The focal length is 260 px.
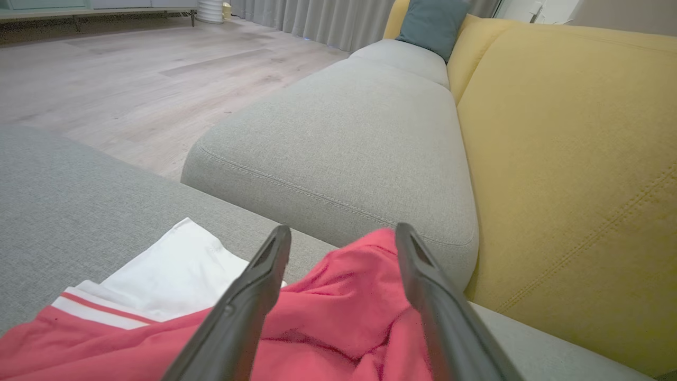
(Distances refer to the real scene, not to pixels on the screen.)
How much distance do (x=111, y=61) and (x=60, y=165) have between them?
1694 mm

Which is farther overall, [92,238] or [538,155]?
[538,155]

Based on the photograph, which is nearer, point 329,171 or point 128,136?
point 329,171

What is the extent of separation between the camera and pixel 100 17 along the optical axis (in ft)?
6.237

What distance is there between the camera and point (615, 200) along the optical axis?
0.275 m

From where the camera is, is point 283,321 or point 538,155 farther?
point 538,155

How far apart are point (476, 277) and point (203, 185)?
0.507m

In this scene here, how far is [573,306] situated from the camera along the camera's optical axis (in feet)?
1.100

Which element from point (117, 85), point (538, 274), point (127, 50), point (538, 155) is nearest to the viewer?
point (538, 274)

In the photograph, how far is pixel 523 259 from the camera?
1.239ft

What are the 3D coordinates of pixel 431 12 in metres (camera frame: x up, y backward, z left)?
(1.544, -1.966, -0.717)

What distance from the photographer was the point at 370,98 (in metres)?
0.724

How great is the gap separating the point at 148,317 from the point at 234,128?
1.260ft

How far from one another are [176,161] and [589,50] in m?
1.124

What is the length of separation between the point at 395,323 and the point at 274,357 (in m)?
0.079

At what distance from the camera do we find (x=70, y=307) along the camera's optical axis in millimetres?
172

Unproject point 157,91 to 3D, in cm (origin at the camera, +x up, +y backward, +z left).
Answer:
(60.4, -126.8, 90.3)

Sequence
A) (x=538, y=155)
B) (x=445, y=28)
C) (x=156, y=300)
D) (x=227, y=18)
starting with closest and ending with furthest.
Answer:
1. (x=156, y=300)
2. (x=538, y=155)
3. (x=445, y=28)
4. (x=227, y=18)

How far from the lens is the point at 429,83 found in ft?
3.673

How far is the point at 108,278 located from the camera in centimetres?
20.2

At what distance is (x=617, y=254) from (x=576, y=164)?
12.2cm

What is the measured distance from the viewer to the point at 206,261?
0.237 m

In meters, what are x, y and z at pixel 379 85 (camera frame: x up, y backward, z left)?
(0.414, -0.849, -0.132)
